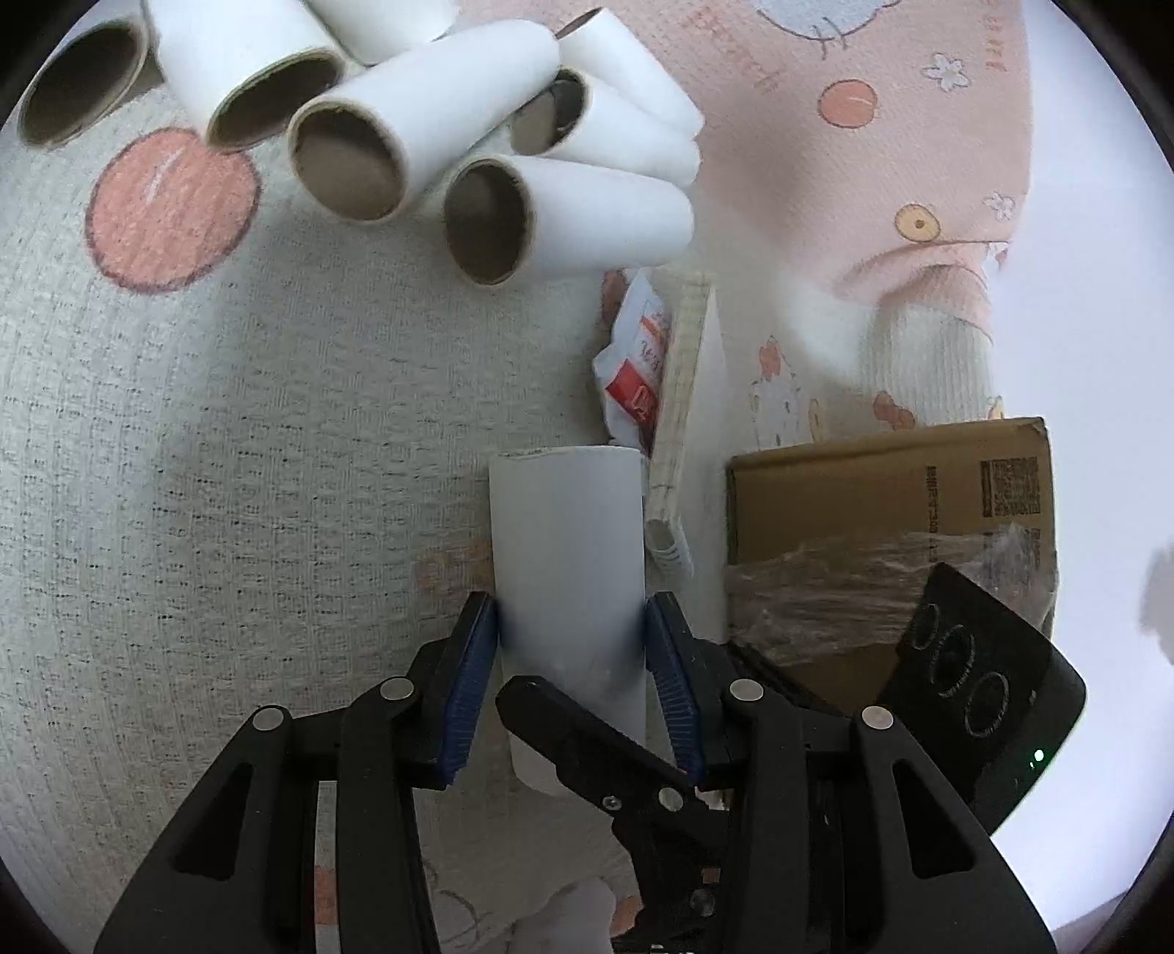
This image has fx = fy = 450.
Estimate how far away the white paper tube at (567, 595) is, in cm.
11.6
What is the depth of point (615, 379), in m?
0.167
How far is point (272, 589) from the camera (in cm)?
8.8
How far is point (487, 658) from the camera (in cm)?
10.5
